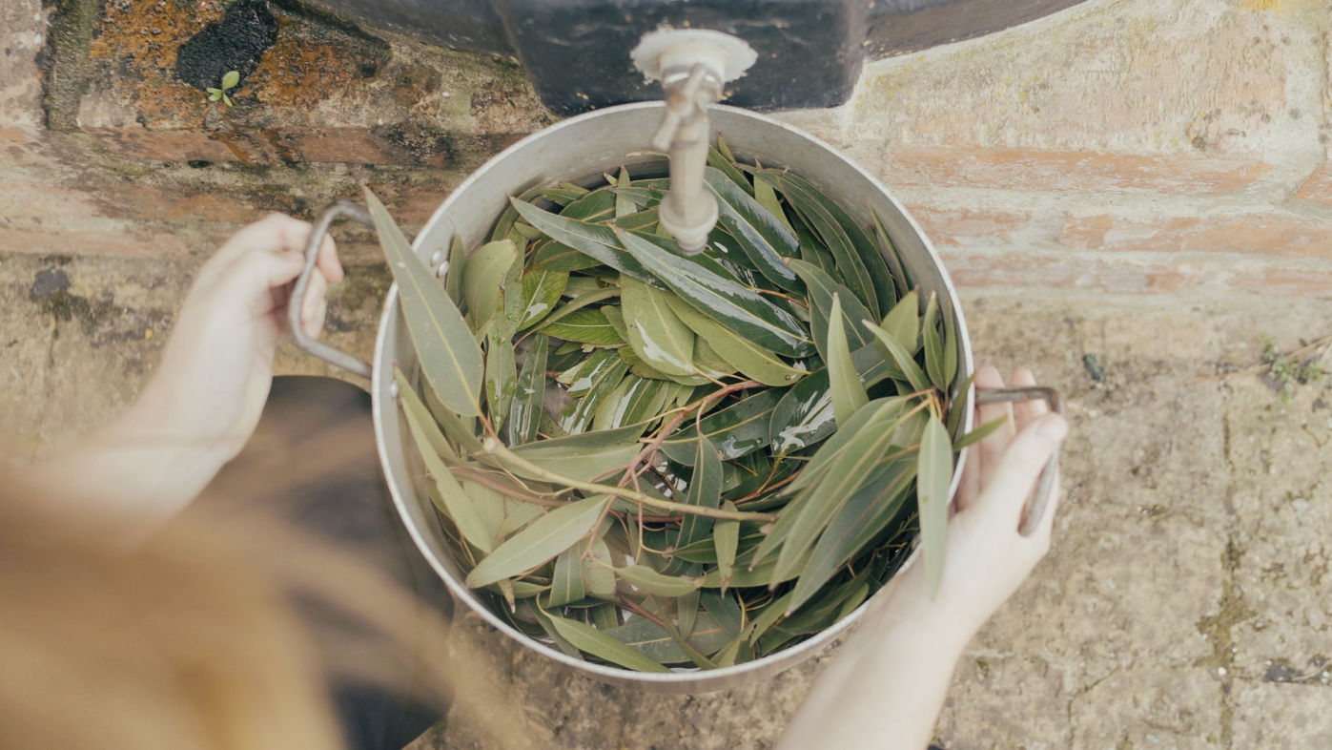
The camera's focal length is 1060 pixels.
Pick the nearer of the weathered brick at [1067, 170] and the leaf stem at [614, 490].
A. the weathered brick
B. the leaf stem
B.
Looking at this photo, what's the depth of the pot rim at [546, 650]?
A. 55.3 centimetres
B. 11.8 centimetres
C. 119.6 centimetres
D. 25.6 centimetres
A.
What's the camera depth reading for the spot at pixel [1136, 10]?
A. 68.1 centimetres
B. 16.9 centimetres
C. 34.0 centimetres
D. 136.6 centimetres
A.
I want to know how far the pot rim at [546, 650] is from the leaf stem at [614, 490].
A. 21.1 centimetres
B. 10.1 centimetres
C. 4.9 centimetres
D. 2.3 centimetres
B.
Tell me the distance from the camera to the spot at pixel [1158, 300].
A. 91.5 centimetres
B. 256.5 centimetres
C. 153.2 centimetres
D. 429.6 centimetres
A.
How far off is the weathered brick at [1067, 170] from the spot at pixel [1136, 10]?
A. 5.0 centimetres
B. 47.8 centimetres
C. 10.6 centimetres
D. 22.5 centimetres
C.
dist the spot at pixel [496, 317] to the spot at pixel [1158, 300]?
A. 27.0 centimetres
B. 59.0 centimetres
B.
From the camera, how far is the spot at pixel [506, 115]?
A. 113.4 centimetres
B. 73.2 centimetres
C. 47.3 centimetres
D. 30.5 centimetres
B.
